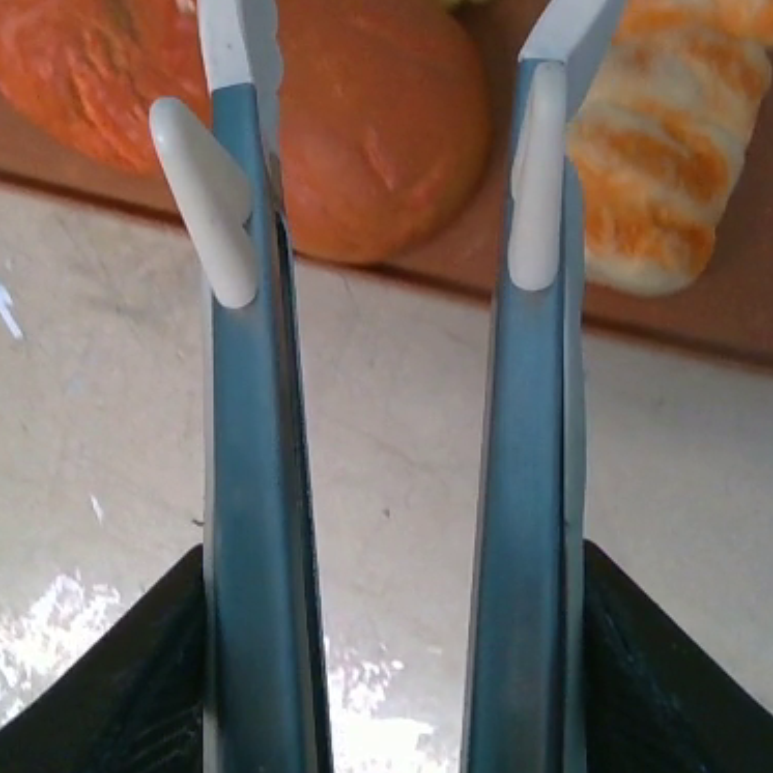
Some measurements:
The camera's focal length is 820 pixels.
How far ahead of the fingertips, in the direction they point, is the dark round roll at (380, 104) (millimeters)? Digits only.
175
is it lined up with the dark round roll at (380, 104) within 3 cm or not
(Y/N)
Y
